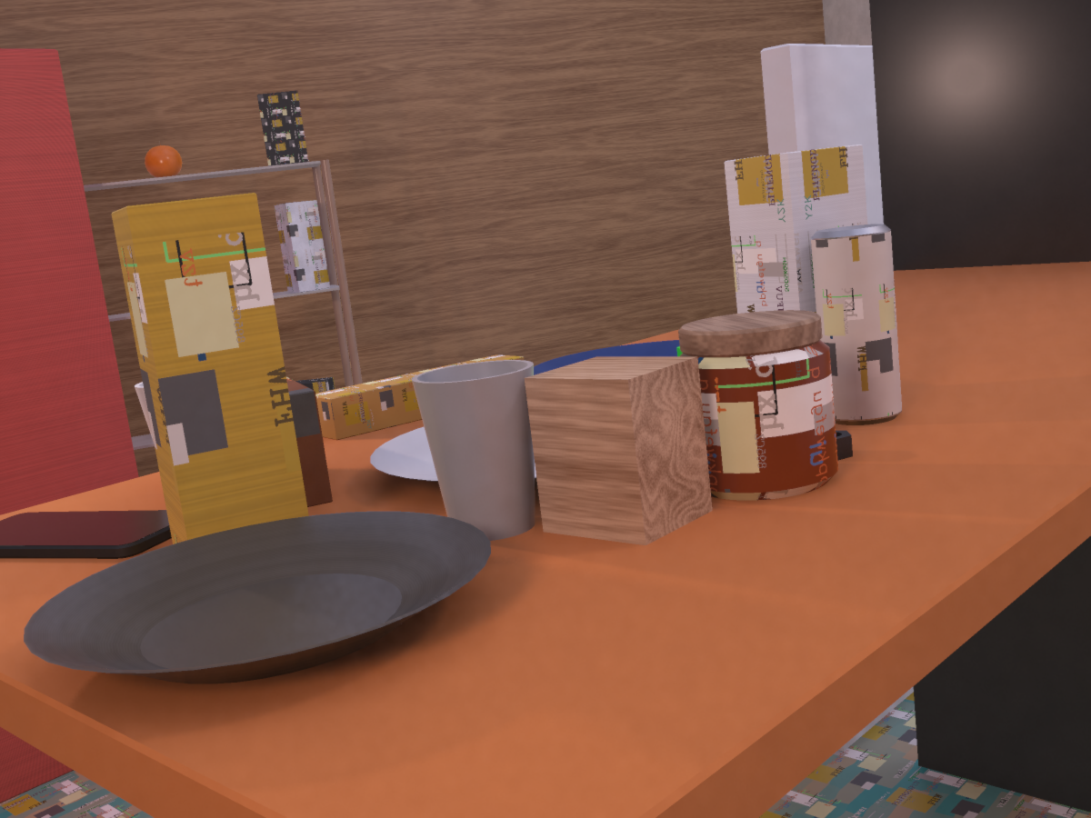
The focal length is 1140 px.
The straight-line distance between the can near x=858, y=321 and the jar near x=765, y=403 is 18.3 centimeters.
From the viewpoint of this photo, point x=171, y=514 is 65.8 centimeters away.
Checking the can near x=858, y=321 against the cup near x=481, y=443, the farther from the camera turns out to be the can.
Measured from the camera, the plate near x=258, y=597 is 55.7 centimeters away.
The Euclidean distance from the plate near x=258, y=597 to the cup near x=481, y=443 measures 13.8 centimeters.
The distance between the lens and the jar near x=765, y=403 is 61.6 centimeters.
